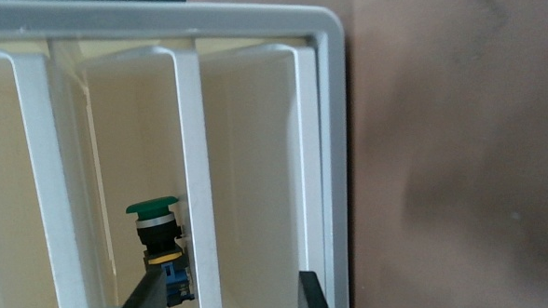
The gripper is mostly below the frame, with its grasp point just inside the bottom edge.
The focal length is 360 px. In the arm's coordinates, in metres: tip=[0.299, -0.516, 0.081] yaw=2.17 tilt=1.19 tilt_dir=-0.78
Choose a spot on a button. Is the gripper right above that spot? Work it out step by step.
Button: at (158, 239)
Where the gripper would land: (382, 259)
Error right in the image ≈ -0.110 m
Error up in the image ≈ -0.016 m (as if seen from straight overhead; perspective puts the point's pixel above the landing spot)
Image right, in the arm's axes = (cos(yaw), sin(yaw)) = (cos(2.17), sin(2.17)) = (-0.564, 0.826)
Image up, in the arm's axes = (-sin(yaw), cos(yaw)) = (-0.826, -0.564)
Move = error right × image right + error up × image up = -0.110 × (-0.564, 0.826) + (-0.016) × (-0.826, -0.564) = (0.075, -0.082) m
New position = tip + move = (0.299, -0.516) + (0.075, -0.082) = (0.374, -0.598) m
Distance to move = √(0.075² + (-0.082)²) = 0.111 m
Lined up (within 0.02 m)? 0.111 ≥ 0.02, so no
